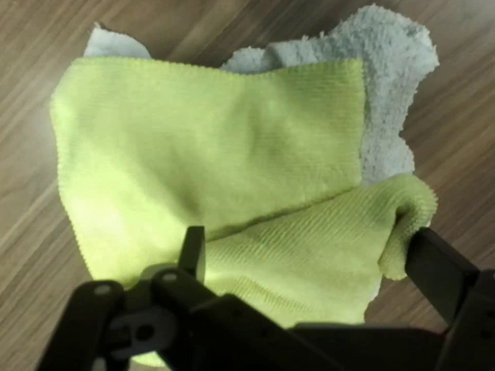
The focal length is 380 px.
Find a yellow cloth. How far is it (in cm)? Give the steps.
Position in the image: (208, 147)
Endpoints: (59, 190), (432, 193)
Size in pixels = √((432 - 59)² + (193 - 190)²) = 373 px
Physical size ≈ 16.9 cm
Depth = focal length · physical size / size in pixels = 380 · 16.9 / 373 = 17.2 cm
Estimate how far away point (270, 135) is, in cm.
16.2
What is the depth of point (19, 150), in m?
0.227
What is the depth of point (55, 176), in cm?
23.2
